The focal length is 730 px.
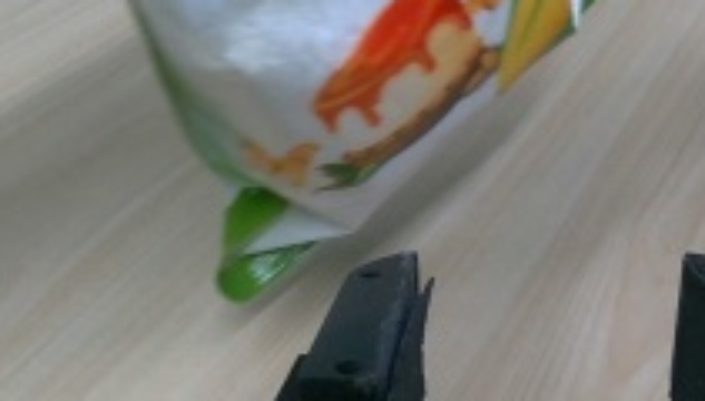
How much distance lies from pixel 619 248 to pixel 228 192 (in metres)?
0.128

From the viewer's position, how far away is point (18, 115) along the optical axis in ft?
0.943

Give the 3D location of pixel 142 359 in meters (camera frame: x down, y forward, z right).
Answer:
(0.043, 0.205, -0.056)

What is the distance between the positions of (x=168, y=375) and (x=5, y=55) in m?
0.176

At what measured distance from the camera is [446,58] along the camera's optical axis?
166 millimetres

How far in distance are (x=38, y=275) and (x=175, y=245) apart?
0.127 feet

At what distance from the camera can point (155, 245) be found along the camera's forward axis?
235mm

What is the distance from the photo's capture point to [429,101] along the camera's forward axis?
0.557 ft

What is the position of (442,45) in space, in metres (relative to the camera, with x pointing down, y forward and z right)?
(-0.034, 0.164, 0.021)

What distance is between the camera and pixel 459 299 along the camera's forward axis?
0.684ft

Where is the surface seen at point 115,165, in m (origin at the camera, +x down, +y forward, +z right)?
(-0.011, 0.264, -0.077)

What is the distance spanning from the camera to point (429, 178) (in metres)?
0.247

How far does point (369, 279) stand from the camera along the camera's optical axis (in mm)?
97

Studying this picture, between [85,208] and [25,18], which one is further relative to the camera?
[25,18]

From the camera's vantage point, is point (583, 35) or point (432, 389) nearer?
point (432, 389)

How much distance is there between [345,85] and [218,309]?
3.47 inches

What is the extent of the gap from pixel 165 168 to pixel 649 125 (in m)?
0.172

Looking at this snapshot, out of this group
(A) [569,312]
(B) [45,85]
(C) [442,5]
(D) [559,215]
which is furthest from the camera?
(B) [45,85]

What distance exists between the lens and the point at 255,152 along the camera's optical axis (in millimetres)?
164

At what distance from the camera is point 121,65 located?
30.7cm

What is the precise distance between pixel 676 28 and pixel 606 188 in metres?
0.111

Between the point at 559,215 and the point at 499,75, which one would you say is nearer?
the point at 499,75

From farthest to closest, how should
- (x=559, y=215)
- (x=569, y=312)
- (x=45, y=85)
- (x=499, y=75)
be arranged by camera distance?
(x=45, y=85), (x=559, y=215), (x=569, y=312), (x=499, y=75)
